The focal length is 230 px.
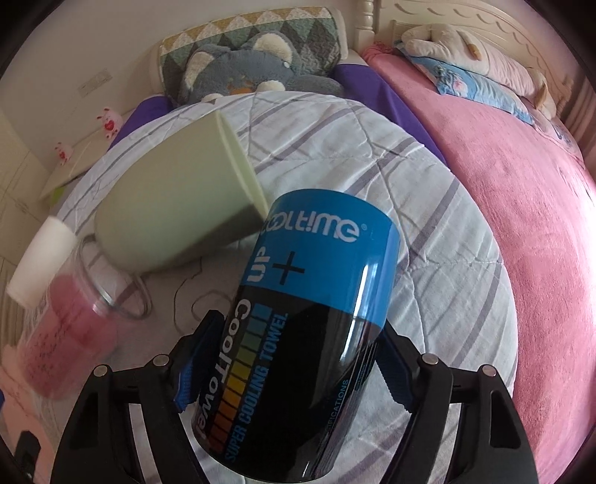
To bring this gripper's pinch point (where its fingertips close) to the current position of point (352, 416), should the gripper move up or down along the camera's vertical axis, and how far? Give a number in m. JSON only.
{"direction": "down", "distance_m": 0.029}

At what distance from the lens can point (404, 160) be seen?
0.166 m

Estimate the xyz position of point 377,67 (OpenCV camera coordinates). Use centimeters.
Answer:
(29.8, -66.5, 57.1)

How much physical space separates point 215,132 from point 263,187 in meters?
0.077

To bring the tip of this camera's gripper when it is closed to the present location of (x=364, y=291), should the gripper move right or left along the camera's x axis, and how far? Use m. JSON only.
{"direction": "right", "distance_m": 0.023}

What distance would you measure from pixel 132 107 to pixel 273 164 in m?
1.242

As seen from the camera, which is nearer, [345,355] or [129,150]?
[345,355]

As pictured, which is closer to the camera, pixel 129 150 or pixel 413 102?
pixel 129 150

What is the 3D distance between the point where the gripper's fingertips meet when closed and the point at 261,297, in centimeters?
5.8

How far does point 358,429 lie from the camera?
9.4cm

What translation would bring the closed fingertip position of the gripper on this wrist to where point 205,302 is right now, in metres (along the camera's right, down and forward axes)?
(-0.055, -0.008, 0.003)

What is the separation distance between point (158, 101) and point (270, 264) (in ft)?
2.955

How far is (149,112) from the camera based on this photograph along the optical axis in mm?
556

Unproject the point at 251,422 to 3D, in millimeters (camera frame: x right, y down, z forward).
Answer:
(-14, 57, 62)

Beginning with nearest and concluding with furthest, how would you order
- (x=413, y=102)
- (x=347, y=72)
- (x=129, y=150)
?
(x=129, y=150) → (x=413, y=102) → (x=347, y=72)

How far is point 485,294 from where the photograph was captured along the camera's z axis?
0.115m

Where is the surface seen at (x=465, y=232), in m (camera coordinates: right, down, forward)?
(0.128, -0.017, 0.136)

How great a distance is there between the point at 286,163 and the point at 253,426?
17.1 centimetres

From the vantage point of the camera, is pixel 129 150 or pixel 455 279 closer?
pixel 455 279

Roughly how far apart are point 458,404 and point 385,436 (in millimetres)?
50

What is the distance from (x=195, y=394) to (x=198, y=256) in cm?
8.0

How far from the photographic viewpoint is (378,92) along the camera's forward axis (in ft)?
1.502

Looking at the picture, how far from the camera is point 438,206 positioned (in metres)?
0.145

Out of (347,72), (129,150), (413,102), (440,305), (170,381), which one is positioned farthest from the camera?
(347,72)

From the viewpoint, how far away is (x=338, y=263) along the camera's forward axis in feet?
0.250

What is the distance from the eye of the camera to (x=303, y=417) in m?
0.062

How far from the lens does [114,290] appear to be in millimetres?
141
